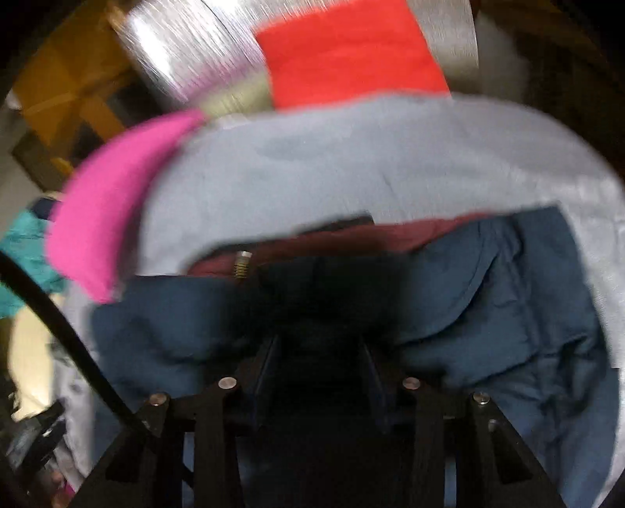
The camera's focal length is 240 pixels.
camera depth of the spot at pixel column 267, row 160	0.308 m
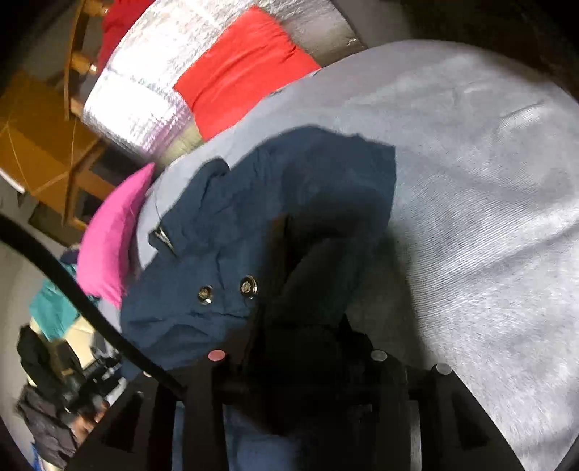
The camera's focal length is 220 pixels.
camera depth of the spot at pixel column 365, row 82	0.222 m
